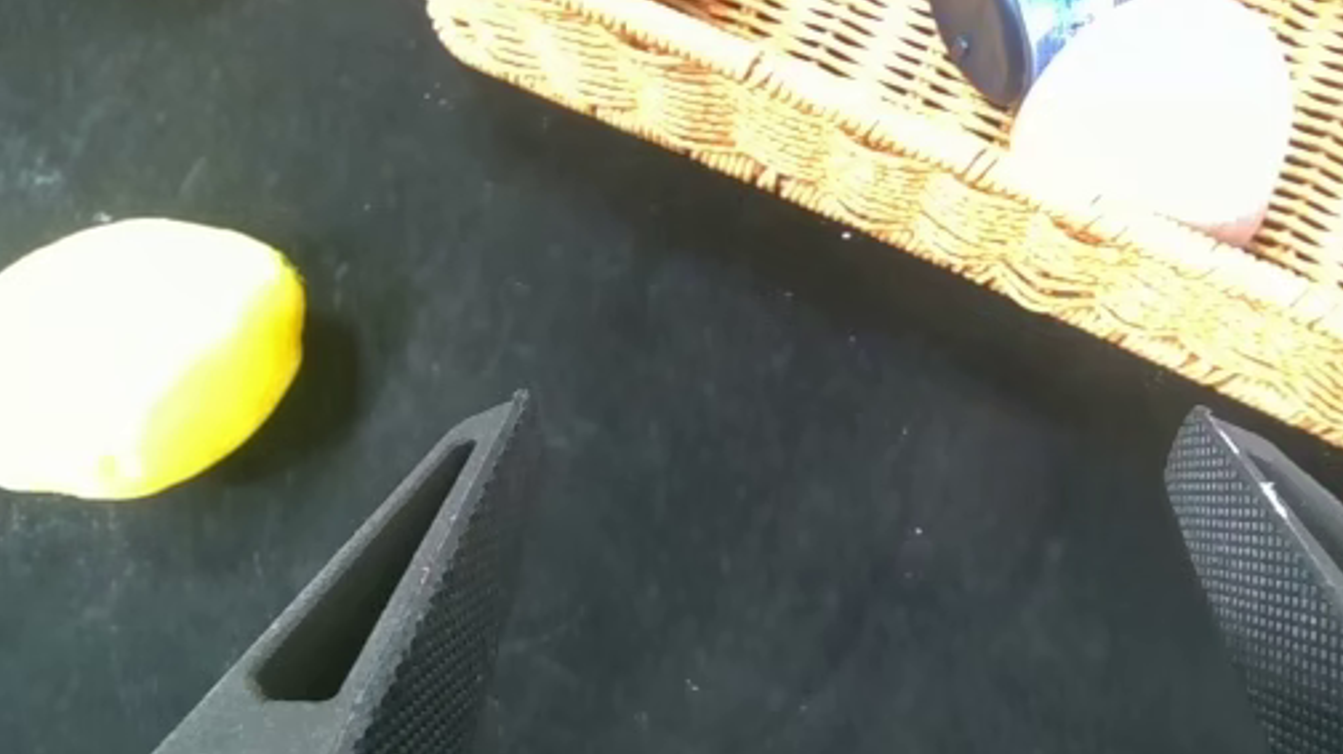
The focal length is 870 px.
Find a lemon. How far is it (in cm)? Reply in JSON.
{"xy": [123, 345], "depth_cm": 21.7}
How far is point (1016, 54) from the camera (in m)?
0.220
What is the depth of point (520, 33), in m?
0.240
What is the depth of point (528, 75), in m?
0.262
